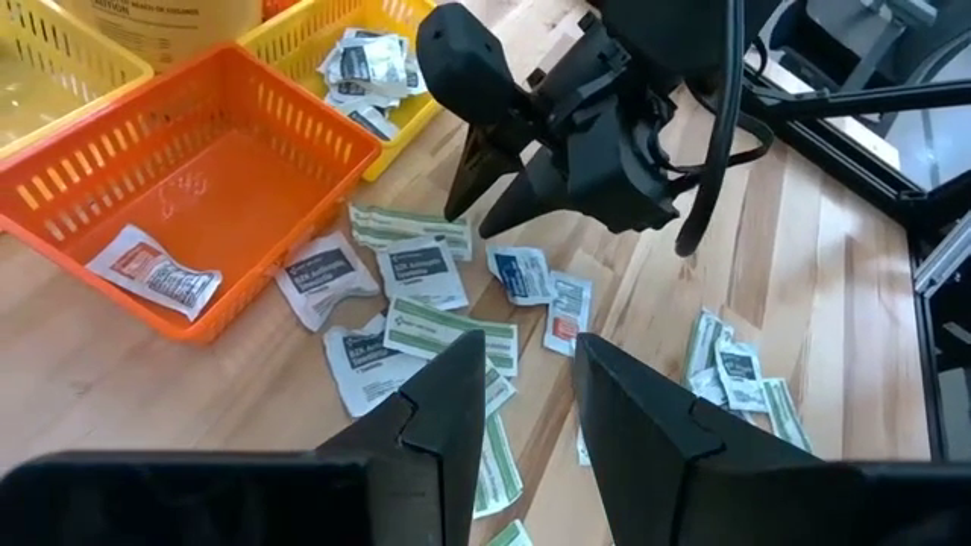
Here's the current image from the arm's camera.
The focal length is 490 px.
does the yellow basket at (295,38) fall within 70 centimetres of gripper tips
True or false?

true

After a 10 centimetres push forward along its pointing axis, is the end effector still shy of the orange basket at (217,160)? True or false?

true

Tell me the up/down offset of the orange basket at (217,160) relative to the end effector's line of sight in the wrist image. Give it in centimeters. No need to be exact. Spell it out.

two centimetres up

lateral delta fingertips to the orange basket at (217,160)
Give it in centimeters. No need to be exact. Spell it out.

eighteen centimetres left

